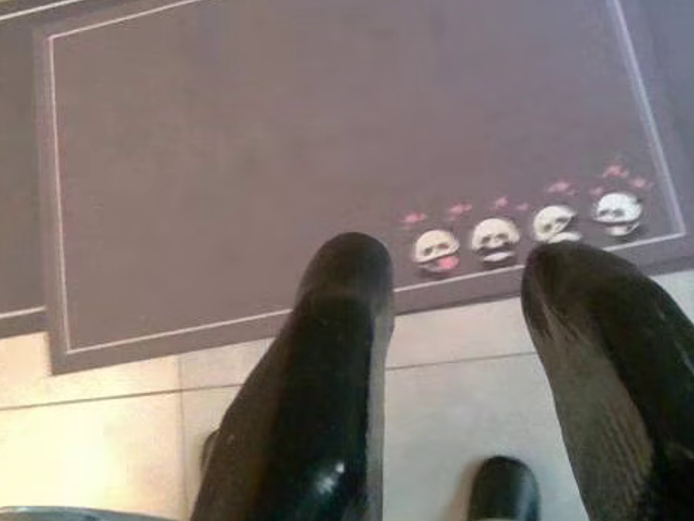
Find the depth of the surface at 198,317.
about 71.4 centimeters
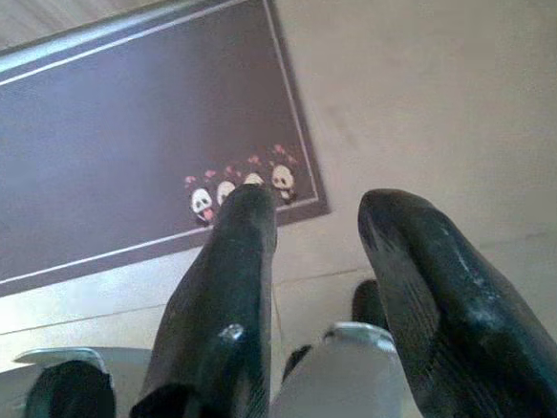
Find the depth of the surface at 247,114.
about 67.0 centimeters
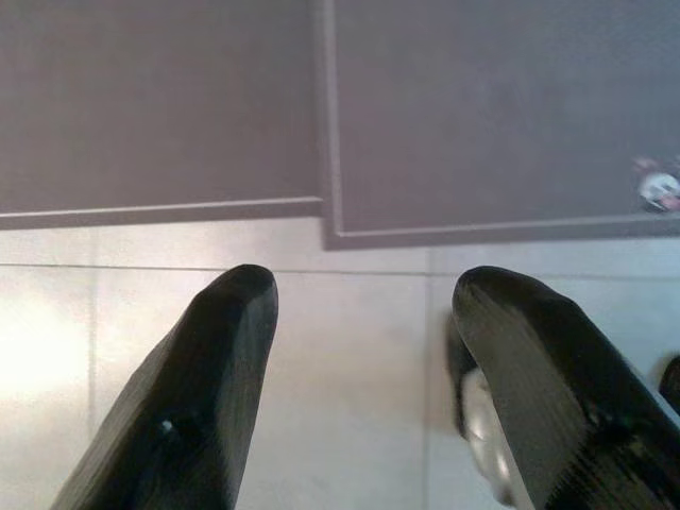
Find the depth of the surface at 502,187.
about 63.4 centimeters
